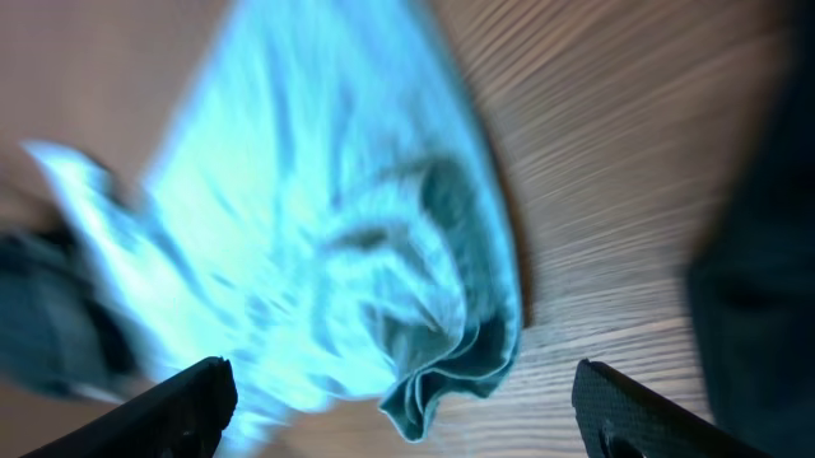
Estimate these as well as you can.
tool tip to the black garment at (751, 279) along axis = 5.6 cm
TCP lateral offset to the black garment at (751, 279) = Right: 12.5 cm
